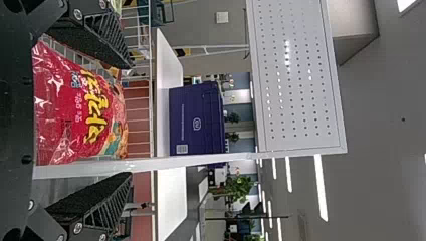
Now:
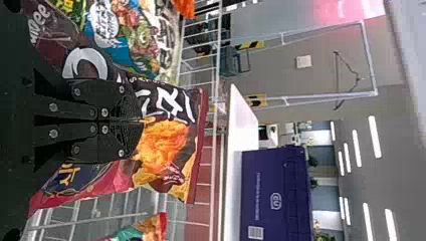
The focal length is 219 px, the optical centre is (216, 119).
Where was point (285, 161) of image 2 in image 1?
[203, 93]
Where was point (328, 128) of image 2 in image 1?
[247, 87]
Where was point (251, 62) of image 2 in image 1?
[175, 14]
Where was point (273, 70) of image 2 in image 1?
[196, 24]
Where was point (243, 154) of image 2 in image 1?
[170, 91]
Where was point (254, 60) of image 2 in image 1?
[178, 13]
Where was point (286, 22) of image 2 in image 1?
out of view
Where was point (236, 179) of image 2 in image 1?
[165, 110]
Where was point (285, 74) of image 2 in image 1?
[206, 28]
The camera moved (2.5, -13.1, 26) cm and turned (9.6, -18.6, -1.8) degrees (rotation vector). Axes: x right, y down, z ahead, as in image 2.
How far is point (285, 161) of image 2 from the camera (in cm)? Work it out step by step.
Same point in image 1: (203, 93)
Lens distortion: small
Without the rotation = (203, 93) rotated by (-9.6, 18.6, 1.8) degrees = (276, 131)
Disparity in y = 131 − 161 = -30 px
Pixels from centre = 131 − 119 = 12 px
Depth = (focal length × move down − pixels from centre × move ahead) / disparity = (219 × (-13.1) − 12 × 26) / (-30) = (-2868.9 − 312) / (-30) = -3180.9 / (-30) = 106.0 cm
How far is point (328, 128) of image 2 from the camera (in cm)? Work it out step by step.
Same point in image 1: (247, 87)
Lens distortion: small
Without the rotation = (247, 87) rotated by (-9.6, 18.6, 1.8) degrees = (326, 125)
Disparity in y = 125 − 128 = -3 px, too small to triangulate
Depth ≈ 1088.3 cm
